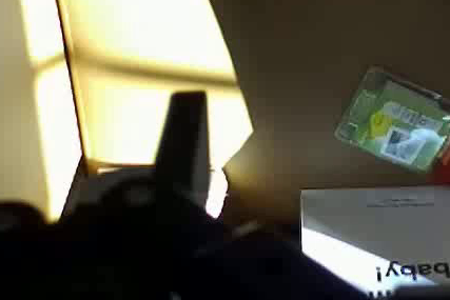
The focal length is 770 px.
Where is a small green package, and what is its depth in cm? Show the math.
Position in the image: (397, 122)
Endpoints: (352, 100), (444, 141)
Apparent size = √((444 − 352)² + (141 − 100)²) = 101 px
Actual size ≈ 11.6 cm
Depth = focal length × actual size ÷ apparent size = 770 × 11.6 ÷ 101 = 88.4 cm
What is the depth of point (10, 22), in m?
0.852
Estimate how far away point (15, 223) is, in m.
0.106
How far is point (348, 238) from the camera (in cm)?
87.6
